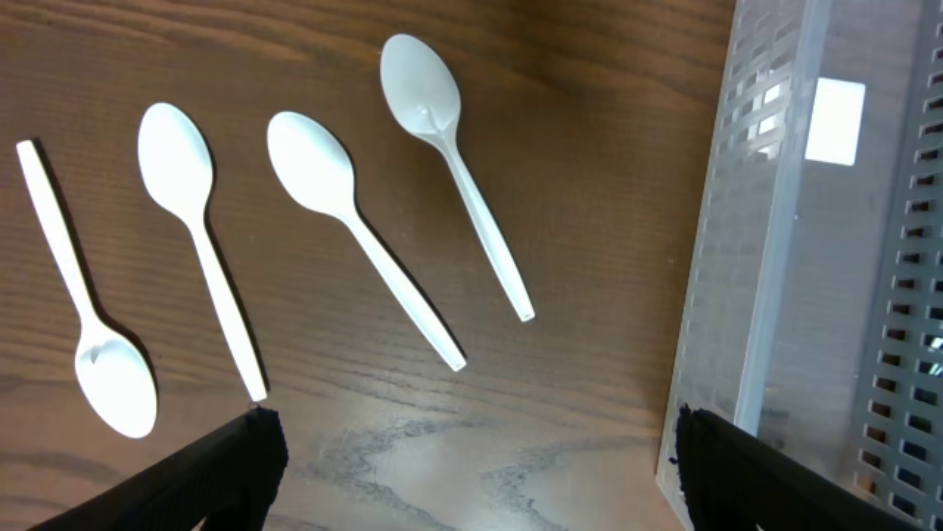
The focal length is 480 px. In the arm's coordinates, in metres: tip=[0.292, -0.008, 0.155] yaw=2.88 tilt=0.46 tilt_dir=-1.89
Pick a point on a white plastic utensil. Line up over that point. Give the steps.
White plastic utensil: pixel (420, 89)
Spot straight below the gripper: (464, 328)
Offset right in the image ≈ -0.025 m
Offset up in the image ≈ 0.128 m
Image right, in the arm's axes = (cos(yaw), sin(yaw)) = (cos(2.88), sin(2.88)) = (-0.966, 0.259)
Image up, in the arm's axes = (-sin(yaw), cos(yaw)) = (-0.259, -0.966)
Move = offset right · image right + offset up · image up = -0.025 · (-0.966, 0.259) + 0.128 · (-0.259, -0.966) = (-0.009, -0.130) m
Goal = tip + move = (0.292, -0.008) + (-0.009, -0.130) = (0.283, -0.138) m
Distance to move = √((-0.009)² + (-0.130)²) = 0.130 m
Lined up to begin with (within 0.02 m)? 0.130 ≥ 0.02, so no
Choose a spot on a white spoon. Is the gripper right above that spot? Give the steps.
White spoon: pixel (174, 161)
Spot straight below the gripper: (464, 328)
Offset right in the image ≈ -0.156 m
Offset up in the image ≈ 0.089 m
Image right, in the arm's axes = (cos(yaw), sin(yaw)) = (cos(2.88), sin(2.88)) = (-0.966, 0.259)
Image up, in the arm's axes = (-sin(yaw), cos(yaw)) = (-0.259, -0.966)
Move = offset right · image right + offset up · image up = -0.156 · (-0.966, 0.259) + 0.089 · (-0.259, -0.966) = (0.128, -0.126) m
Goal = tip + move = (0.292, -0.008) + (0.128, -0.126) = (0.420, -0.134) m
Distance to move = √(0.128² + (-0.126)²) = 0.180 m
Lined up (within 0.02 m)? 0.180 ≥ 0.02, so no
